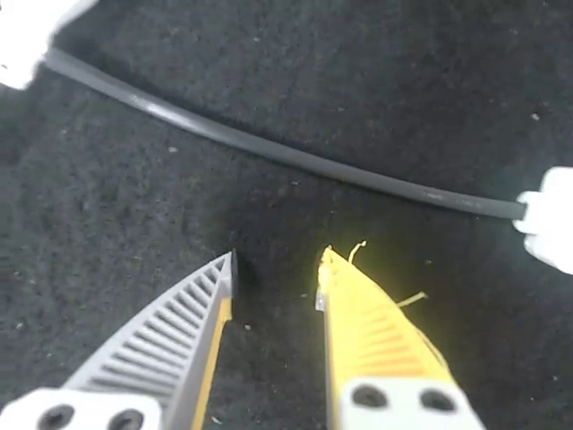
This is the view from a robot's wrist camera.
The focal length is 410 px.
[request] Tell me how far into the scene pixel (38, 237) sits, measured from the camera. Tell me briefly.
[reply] Roughly 11.7 centimetres from the viewpoint.
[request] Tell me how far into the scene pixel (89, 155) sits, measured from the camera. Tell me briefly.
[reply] Roughly 11.3 centimetres from the viewpoint.
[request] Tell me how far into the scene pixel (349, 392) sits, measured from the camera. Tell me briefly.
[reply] Roughly 7.5 centimetres from the viewpoint.
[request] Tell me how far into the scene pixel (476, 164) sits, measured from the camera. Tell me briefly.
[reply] Roughly 12.6 centimetres from the viewpoint.
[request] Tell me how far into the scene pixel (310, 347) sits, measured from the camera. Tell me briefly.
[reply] Roughly 13.4 centimetres from the viewpoint.
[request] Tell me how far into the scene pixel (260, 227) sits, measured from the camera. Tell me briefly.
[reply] Roughly 12.3 centimetres from the viewpoint.
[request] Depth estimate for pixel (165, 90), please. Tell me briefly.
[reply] It's about 11.2 centimetres away.
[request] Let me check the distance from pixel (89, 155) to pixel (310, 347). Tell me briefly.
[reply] About 8.9 centimetres.
